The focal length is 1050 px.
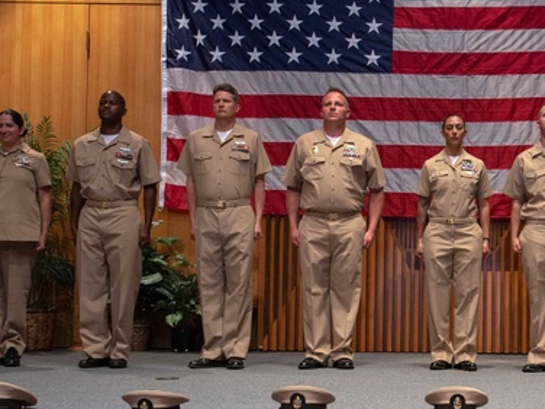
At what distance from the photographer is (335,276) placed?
6.13 metres

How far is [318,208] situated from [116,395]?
5.78 ft

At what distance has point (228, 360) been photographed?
6.22 metres

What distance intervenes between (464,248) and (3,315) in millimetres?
2746

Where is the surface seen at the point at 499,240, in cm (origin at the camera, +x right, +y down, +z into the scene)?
(168, 26, 771)

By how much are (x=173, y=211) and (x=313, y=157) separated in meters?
1.99

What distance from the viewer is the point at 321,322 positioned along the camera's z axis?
6.14 m

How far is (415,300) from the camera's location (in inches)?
305

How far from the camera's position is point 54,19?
27.3 feet

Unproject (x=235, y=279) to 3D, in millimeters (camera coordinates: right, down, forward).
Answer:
(-208, 439, 6252)

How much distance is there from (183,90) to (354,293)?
2505 millimetres

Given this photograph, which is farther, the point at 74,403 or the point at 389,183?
the point at 389,183

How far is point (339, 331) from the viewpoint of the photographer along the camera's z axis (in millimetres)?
6128

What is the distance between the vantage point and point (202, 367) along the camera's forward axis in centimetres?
620

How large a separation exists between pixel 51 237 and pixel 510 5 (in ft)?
12.3

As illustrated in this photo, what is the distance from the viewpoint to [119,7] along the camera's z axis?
8.23m

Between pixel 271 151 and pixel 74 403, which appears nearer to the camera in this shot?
pixel 74 403

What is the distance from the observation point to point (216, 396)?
4.86m

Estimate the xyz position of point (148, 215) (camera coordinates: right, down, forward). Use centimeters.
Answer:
(-74, 7, 663)

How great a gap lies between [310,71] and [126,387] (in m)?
3.34
